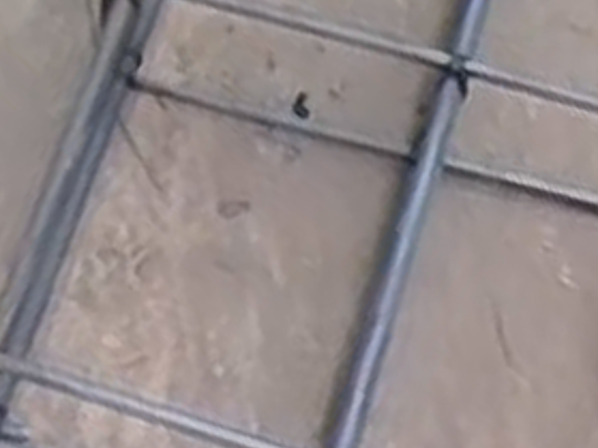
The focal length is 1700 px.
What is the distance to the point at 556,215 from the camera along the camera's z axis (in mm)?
661

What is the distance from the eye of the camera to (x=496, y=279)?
0.652m

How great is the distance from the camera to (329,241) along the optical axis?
25.55 inches

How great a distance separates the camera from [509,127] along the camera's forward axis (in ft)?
2.234

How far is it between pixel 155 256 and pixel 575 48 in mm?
199

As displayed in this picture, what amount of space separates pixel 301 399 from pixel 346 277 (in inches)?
2.01

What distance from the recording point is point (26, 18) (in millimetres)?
676

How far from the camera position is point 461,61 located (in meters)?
0.592

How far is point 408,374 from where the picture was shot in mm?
636

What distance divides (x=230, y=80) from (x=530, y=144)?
0.404 feet

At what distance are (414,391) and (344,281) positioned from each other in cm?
4.9

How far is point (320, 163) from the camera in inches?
26.05

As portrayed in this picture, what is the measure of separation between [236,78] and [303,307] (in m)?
0.102

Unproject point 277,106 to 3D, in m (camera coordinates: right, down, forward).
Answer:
(-0.008, -0.047, 0.673)

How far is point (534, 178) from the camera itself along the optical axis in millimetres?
666

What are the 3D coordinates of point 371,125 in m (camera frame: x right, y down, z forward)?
(0.029, -0.039, 0.668)

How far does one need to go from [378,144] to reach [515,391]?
11.0 centimetres

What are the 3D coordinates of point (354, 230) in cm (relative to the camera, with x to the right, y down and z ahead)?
(2.1, 0.2, 65.1)
